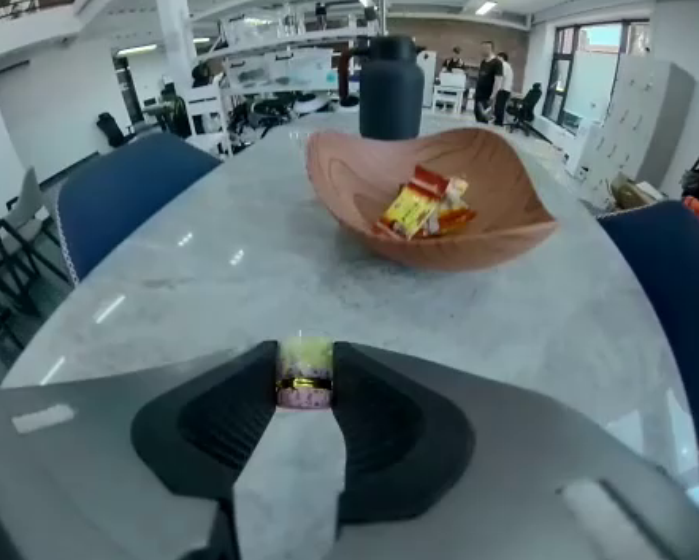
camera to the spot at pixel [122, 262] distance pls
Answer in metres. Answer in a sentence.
The depth of the spot at pixel [122, 262] is 0.221 m.

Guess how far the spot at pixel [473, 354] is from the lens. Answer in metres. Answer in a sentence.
The spot at pixel [473, 354] is at a depth of 0.178 m.

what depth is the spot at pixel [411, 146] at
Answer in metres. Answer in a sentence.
The spot at pixel [411, 146] is at a depth of 0.287 m.

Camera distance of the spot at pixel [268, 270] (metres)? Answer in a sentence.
Measured from the camera, the spot at pixel [268, 270] is 0.228 m away.

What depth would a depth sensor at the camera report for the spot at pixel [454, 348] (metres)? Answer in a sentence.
The picture puts the spot at pixel [454, 348] at a depth of 0.182 m.

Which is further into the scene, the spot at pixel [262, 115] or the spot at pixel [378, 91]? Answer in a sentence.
Depth comparison of the spot at pixel [262, 115] and the spot at pixel [378, 91]: the farther is the spot at pixel [262, 115].

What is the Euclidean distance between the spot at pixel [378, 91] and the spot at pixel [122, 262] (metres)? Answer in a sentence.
The estimated distance from the spot at pixel [122, 262] to the spot at pixel [378, 91] is 0.506 m.

